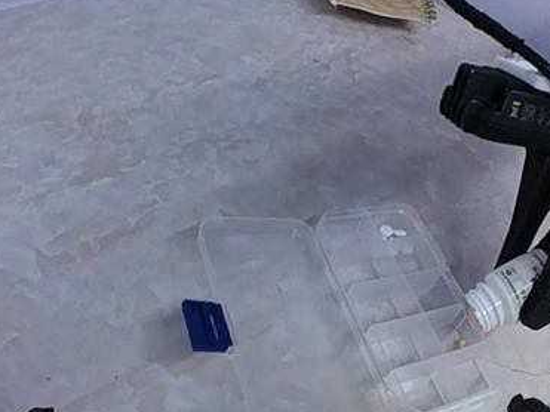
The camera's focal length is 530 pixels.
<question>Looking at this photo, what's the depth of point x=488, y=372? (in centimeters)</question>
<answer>25.8 centimeters.</answer>
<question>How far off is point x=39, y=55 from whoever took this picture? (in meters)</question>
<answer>0.400 meters.</answer>
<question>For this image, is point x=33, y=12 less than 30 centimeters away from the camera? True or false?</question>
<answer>False.</answer>
